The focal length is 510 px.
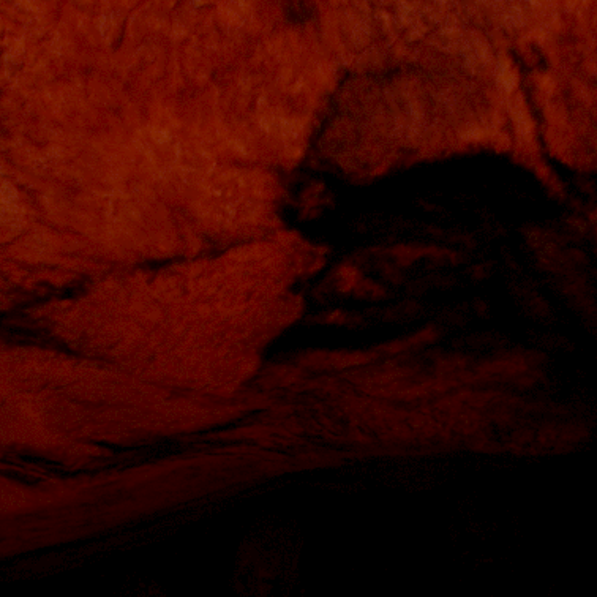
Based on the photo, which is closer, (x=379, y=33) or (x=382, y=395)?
(x=379, y=33)

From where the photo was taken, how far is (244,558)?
48.2 feet

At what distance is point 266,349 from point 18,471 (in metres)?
1.94

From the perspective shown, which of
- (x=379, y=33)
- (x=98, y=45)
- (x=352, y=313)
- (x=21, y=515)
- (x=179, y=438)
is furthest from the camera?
(x=21, y=515)

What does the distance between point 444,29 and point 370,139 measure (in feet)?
1.92

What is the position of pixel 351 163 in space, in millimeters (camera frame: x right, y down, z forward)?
(272, -669, 2485)

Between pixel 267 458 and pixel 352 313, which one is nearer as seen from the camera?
pixel 352 313

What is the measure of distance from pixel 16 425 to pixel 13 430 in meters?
0.06

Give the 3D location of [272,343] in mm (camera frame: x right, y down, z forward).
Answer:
(-142, 271, 3069)

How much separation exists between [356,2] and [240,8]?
1.60ft

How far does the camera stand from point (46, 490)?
12.5ft

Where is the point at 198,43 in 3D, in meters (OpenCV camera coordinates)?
(-0.39, -1.01, 2.03)

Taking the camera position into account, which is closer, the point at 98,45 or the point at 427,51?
the point at 98,45

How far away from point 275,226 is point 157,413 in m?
1.62

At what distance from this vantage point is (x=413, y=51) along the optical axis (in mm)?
2249

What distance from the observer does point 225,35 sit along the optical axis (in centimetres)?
203

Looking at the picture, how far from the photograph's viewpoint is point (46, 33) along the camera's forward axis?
1911 mm

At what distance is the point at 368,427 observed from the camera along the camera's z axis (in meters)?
4.01

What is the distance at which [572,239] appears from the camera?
2896mm

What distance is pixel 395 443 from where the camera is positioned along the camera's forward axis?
4.24 metres

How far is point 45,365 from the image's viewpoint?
2898mm

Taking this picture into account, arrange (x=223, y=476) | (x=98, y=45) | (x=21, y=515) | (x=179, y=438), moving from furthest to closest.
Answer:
(x=223, y=476)
(x=21, y=515)
(x=179, y=438)
(x=98, y=45)

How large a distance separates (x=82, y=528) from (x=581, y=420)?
15.3ft
